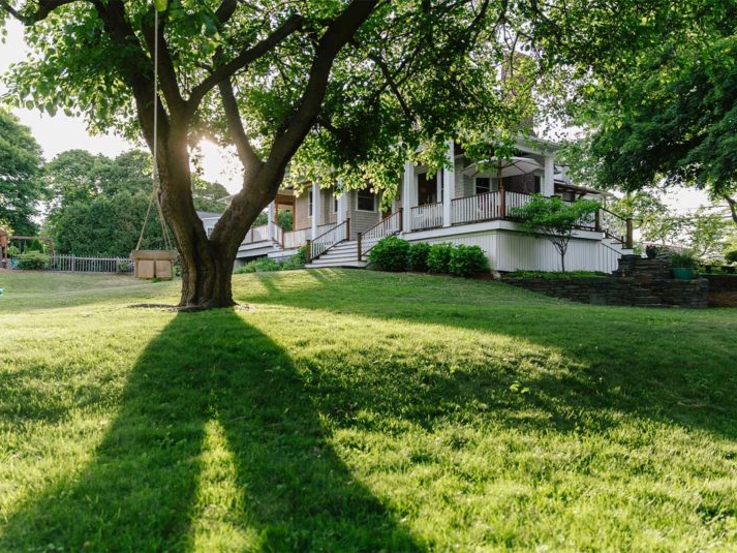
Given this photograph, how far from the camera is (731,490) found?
326 cm

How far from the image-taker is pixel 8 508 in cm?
263

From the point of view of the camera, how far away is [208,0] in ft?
21.4

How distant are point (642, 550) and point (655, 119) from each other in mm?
18683

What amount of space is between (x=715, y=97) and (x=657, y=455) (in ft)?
52.4

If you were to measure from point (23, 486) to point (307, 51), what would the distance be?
876 cm

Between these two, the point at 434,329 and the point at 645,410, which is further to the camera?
the point at 434,329

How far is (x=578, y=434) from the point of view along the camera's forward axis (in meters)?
4.15

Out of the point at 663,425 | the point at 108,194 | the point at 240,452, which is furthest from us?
the point at 108,194

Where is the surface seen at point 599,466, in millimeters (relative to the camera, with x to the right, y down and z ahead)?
(1549, 1278, 3536)

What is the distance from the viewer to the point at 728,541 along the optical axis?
264 cm

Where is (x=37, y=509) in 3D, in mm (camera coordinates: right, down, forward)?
(-1644, 1156, 2606)

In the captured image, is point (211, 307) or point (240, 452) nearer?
point (240, 452)

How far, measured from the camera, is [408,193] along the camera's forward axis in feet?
64.8

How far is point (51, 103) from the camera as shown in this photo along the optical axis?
6348mm

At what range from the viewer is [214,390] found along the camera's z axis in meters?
4.46

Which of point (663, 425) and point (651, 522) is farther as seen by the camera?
point (663, 425)

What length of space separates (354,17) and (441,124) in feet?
8.66

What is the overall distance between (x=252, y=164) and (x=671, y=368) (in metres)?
6.83

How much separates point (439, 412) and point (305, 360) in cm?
155

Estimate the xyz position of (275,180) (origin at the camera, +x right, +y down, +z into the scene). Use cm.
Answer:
(-146, -151, 827)

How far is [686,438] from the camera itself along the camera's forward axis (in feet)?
13.8

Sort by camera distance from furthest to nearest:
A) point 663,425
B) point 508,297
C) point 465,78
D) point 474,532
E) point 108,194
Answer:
point 108,194, point 508,297, point 465,78, point 663,425, point 474,532
